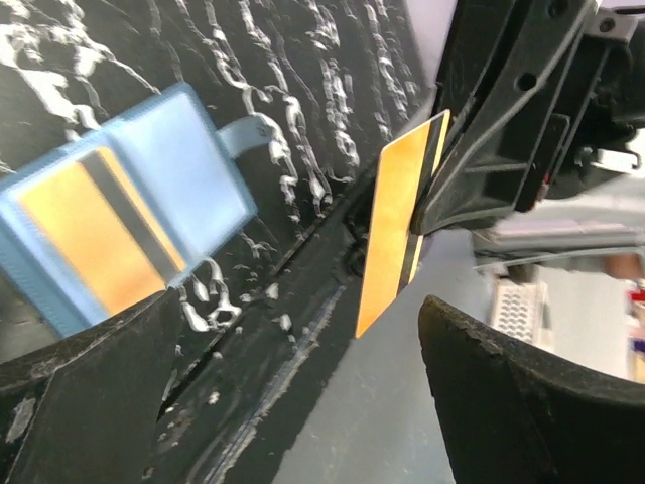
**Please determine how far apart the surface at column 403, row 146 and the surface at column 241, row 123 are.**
About 208 millimeters apart.

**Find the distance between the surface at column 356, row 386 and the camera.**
Maybe 448 millimeters.

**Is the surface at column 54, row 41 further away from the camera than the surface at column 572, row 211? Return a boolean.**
False

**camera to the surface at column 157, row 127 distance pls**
The camera is 263 millimeters from the surface at column 157, row 127.

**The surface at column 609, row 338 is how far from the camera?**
Around 2570 millimeters.

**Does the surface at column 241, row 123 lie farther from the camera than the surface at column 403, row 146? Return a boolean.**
True

